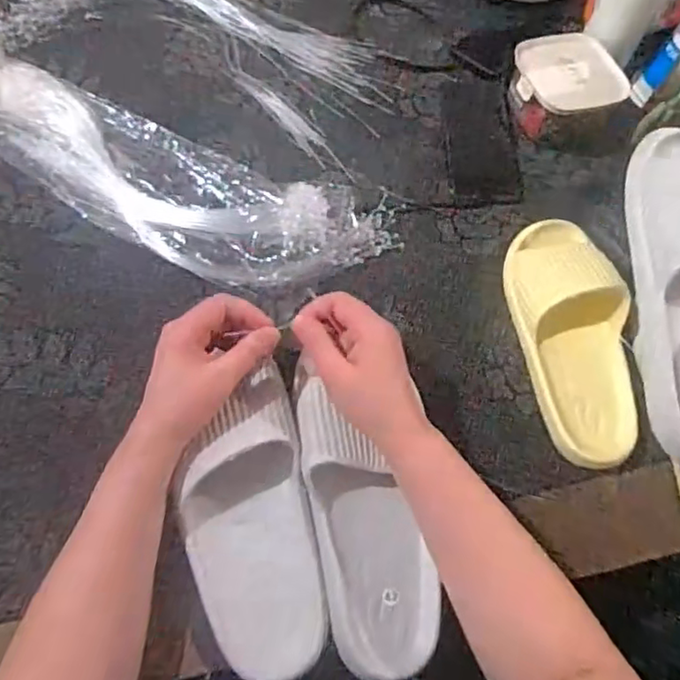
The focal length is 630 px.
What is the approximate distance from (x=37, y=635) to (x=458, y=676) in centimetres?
28.3

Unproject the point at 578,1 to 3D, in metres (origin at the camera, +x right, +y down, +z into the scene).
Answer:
(0.304, -0.430, 0.754)

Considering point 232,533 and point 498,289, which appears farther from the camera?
point 498,289

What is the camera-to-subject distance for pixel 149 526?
456mm

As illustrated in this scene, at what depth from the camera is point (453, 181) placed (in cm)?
65.9

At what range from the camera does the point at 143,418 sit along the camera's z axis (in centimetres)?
46.1

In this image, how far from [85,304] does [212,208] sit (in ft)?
0.474

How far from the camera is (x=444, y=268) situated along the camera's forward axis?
2.043ft

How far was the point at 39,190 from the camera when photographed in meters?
0.615

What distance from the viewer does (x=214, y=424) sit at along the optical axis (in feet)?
1.604

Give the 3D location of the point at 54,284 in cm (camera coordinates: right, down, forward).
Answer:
(-25.9, -5.2, 58.5)

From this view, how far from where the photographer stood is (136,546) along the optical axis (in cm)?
44.5

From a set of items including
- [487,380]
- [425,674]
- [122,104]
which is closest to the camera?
[425,674]

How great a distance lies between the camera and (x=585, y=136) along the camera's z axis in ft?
2.176

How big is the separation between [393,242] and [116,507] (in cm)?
34.2

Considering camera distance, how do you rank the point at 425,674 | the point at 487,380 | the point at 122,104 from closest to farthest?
the point at 425,674
the point at 487,380
the point at 122,104

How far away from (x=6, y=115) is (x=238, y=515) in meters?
0.461

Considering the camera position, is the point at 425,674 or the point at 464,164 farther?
the point at 464,164

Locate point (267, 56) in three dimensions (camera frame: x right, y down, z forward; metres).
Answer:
(-0.084, -0.327, 0.706)

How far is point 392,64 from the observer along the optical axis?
2.364 feet

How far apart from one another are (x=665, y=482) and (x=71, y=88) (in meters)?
0.684

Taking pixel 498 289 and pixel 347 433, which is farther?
pixel 498 289

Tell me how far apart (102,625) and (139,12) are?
62.7 centimetres
